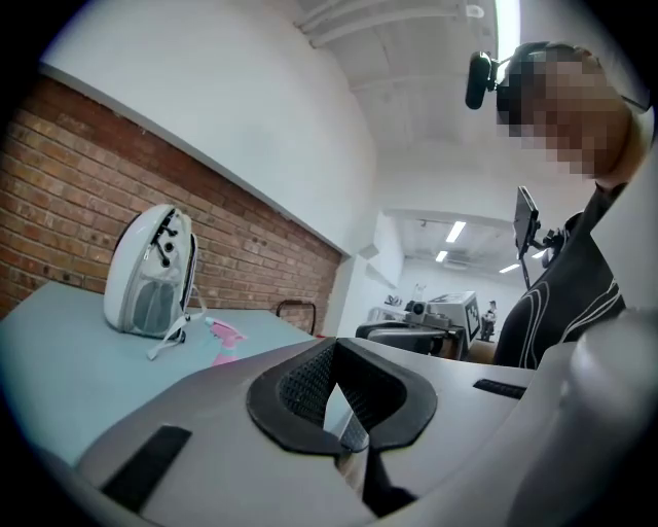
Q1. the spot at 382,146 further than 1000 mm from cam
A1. yes

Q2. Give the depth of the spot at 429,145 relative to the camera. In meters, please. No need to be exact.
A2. 1.66 m

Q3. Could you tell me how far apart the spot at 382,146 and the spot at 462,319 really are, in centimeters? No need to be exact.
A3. 257 cm

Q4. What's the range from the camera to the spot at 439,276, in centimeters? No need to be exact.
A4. 534 cm

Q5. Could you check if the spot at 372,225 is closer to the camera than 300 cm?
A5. yes

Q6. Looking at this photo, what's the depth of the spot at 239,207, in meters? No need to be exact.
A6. 0.76 m

